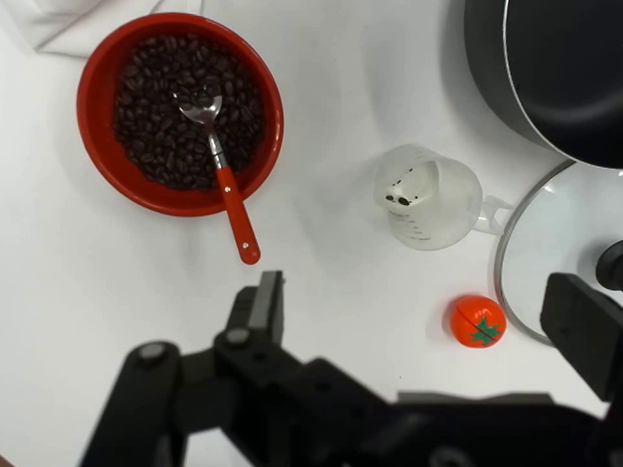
measured distance the lid seen at 555,239 to the pot seen at 486,85:
22 cm
gripper opening for the measuring jug seen at 426,207:
8 cm
the red-orange tomato seen at 478,323 physical width:
6 cm
further back: the pot seen at 486,85 or the red-orange tomato seen at 478,323:
The red-orange tomato
